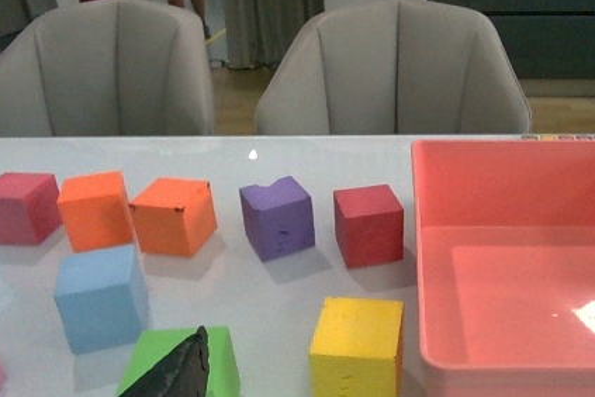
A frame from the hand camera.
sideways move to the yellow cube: Left by 18mm.
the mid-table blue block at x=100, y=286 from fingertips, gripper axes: Left by 225mm; down by 201mm; forward by 278mm.
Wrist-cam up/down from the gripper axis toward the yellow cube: Down.
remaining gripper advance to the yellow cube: 213mm.
